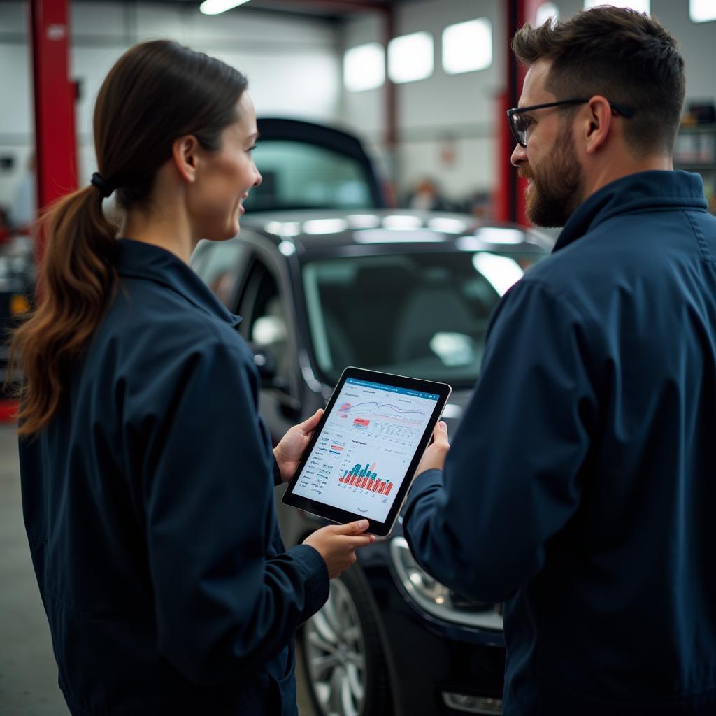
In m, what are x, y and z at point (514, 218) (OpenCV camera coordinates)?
(1.19, -1.06, 6.67)

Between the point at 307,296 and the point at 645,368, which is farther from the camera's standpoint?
the point at 307,296

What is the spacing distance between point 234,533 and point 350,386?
0.57m

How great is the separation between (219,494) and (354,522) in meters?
0.36

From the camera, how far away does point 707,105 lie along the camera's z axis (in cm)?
805

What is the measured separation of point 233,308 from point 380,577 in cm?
164

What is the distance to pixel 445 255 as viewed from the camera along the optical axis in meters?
3.71

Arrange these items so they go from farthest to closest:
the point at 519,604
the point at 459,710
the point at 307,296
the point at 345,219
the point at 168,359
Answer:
1. the point at 345,219
2. the point at 307,296
3. the point at 459,710
4. the point at 519,604
5. the point at 168,359

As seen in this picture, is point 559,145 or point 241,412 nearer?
point 241,412

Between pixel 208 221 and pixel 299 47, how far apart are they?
1849cm

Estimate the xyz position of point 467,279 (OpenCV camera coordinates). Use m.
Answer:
(0.47, -0.33, 3.72)

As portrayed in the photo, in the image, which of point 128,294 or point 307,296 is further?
point 307,296

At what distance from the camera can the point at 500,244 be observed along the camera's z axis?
150 inches

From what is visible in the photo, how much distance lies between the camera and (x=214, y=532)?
1.09 meters

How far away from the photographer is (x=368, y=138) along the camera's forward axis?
1872 centimetres

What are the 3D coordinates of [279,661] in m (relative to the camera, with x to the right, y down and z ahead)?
(-0.12, 0.45, 1.30)

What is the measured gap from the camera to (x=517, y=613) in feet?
4.33

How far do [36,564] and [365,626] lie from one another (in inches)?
51.1

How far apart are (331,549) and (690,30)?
6.45 metres

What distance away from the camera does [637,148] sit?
129 cm

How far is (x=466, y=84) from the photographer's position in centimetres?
1630

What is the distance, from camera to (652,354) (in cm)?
116

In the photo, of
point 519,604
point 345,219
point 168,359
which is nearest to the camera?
point 168,359
